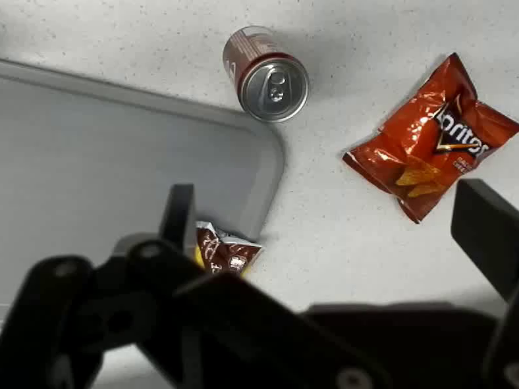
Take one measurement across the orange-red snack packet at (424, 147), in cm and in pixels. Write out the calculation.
Physical size: about 13.2 cm
Opposite edges: (380, 188), (477, 100)
Size in the image = sqrt((477 - 380)^2 + (188 - 100)^2) = 131 px
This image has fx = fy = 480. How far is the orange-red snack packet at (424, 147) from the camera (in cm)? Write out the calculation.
Distance = focal length * physical size / size in the image = 480 * 13.2 / 131 = 48.4 cm
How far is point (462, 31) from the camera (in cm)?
47.4
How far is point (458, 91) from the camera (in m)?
0.477
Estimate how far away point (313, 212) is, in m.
0.551
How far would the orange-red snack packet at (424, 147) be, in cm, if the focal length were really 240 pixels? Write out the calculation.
Distance = focal length * physical size / size in the image = 240 * 13.2 / 131 = 24.2 cm
